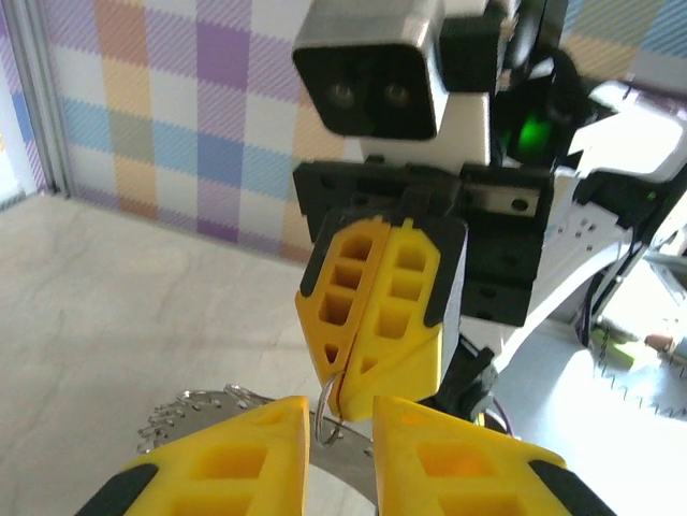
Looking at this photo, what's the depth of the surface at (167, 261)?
27.3 in.
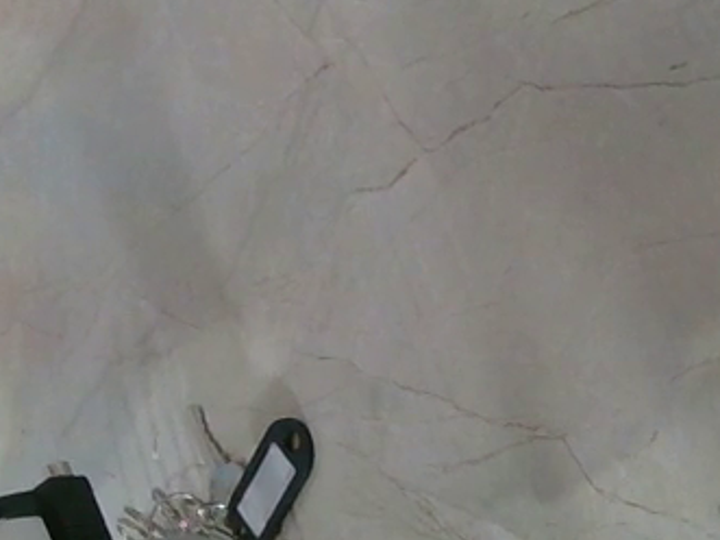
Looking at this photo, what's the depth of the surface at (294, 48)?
11.4 in.
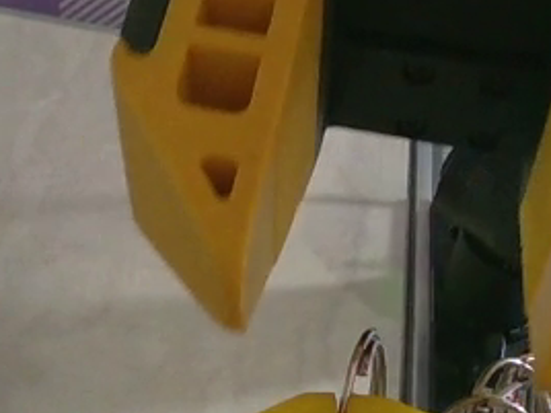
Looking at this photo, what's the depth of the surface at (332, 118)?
6.7 in.
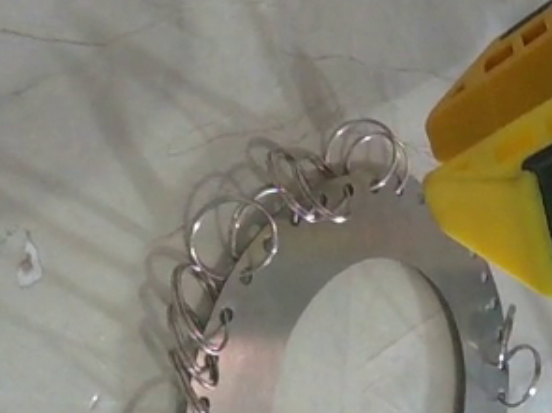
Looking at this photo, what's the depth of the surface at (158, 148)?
7.3 in.
